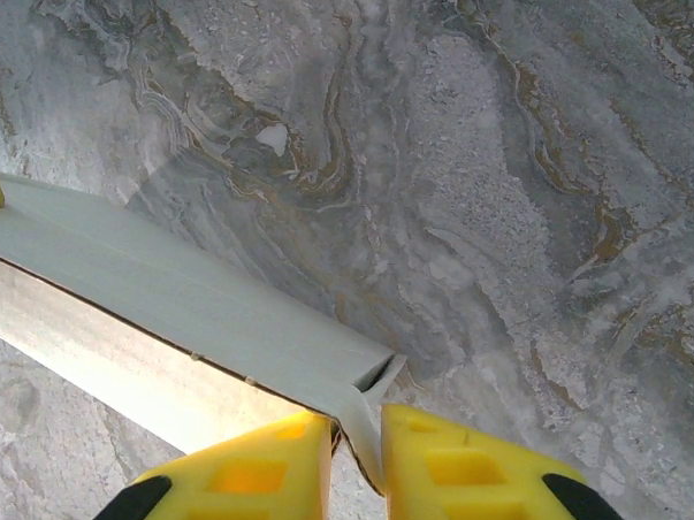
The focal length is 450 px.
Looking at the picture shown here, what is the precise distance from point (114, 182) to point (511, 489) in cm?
29.5

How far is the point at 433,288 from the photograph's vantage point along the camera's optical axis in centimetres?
24.3

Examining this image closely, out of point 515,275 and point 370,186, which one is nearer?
point 515,275

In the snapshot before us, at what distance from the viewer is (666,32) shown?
0.256 metres

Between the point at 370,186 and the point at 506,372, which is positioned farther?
the point at 370,186

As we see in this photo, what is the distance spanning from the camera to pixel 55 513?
0.803 ft

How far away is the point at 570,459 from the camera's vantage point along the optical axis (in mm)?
214

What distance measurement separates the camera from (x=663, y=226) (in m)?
0.233

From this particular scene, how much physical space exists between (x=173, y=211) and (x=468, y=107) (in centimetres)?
18.9

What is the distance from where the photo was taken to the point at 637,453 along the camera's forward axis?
0.695 feet

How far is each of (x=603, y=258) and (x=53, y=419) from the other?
31.8 cm

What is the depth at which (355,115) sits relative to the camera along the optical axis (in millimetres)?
273

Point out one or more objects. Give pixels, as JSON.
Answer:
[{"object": "box", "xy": [177, 292]}]

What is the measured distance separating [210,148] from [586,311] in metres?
0.236

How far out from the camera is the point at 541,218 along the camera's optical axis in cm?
24.3

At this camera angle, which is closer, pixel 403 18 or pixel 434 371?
pixel 434 371

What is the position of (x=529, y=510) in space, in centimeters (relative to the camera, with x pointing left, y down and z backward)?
(-2.3, 3.2, -5.7)

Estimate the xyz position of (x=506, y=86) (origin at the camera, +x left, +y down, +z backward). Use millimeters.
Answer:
(-94, -102, -263)
